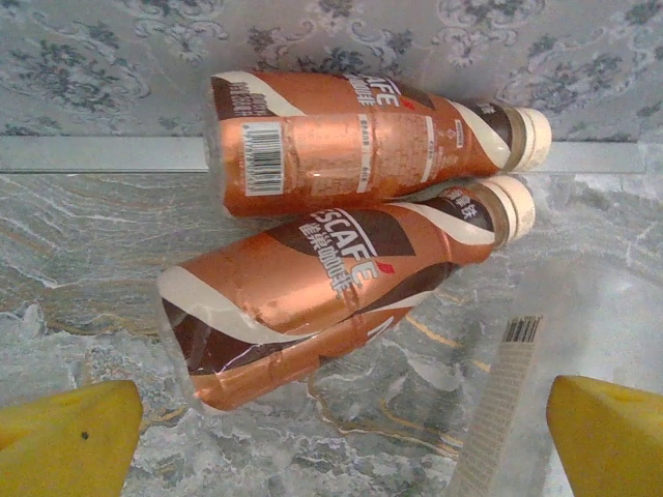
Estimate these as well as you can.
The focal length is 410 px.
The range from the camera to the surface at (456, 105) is 18.4 cm.
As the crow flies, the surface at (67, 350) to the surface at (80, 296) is 2.5 cm.
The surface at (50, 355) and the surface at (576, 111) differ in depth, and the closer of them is the surface at (50, 355).
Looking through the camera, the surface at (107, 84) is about 18.3 cm away.
